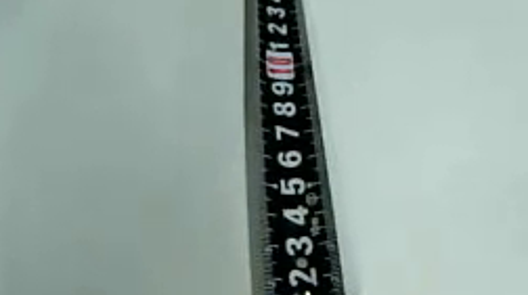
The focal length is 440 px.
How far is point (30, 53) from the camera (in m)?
0.182
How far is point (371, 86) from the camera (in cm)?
17.1
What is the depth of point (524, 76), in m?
0.174
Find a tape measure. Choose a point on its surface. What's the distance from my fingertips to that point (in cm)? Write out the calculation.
Where the fingertips would meet: pixel (324, 292), depth ≈ 12.5 cm
Tape measure: pixel (290, 176), depth ≈ 14.6 cm
Forward = object depth - fingertip depth = 14.6 - 12.5 = 2.1 cm
Right of the fingertips ≈ -1.1 cm
Down from the fingertips ≈ -3.3 cm
Distance = √(forward² + right² + down²) = √(2.1² + (-1.1)² + (-3.3)²) = 4.1 cm
